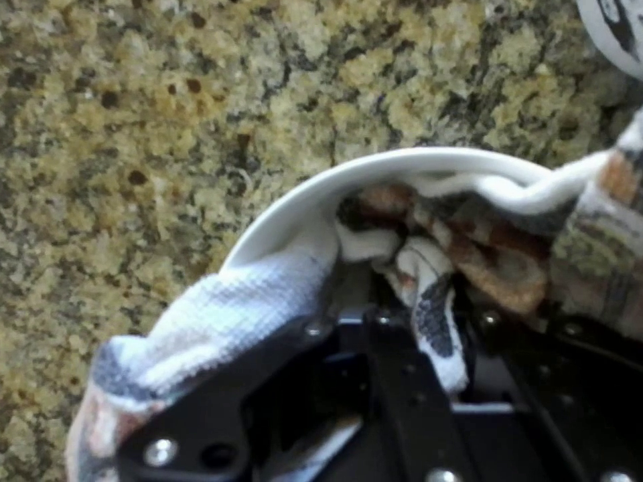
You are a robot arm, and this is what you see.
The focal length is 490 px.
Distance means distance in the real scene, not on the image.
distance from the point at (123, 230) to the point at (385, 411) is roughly 15.6 centimetres
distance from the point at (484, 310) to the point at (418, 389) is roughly 4.7 centimetres
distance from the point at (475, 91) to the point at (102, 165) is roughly 14.7 centimetres
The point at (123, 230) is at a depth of 20.6 centimetres.
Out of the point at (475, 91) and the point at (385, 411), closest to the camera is the point at (385, 411).
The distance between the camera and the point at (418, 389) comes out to 9.2 centimetres.
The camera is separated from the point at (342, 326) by 12.9 centimetres.
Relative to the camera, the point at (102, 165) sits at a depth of 20.0 centimetres.
